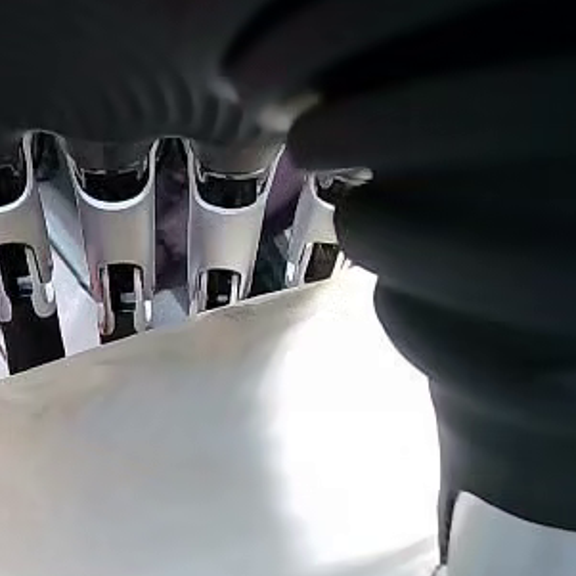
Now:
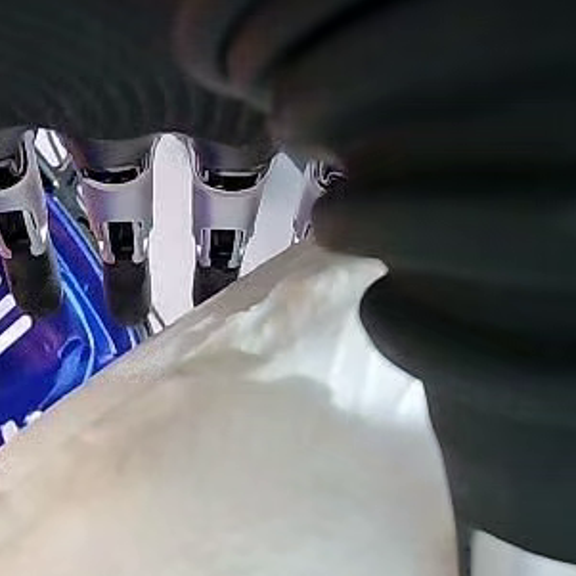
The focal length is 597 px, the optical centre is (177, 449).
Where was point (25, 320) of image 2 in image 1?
out of view
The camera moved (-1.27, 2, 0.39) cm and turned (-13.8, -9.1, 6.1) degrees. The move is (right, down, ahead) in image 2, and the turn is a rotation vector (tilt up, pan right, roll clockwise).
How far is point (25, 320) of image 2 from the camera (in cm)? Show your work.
Same point in image 1: out of view, so can't triangulate
Estimated depth ≈ 40.0 cm
